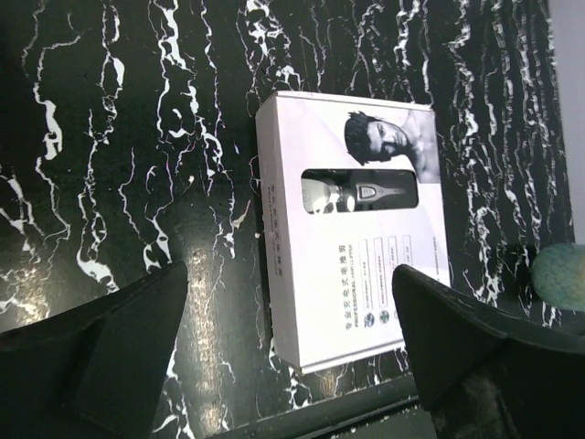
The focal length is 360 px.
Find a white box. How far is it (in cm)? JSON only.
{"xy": [334, 260], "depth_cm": 35.7}
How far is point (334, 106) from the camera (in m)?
0.369
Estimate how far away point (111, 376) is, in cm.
8.6
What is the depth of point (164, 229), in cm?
34.7
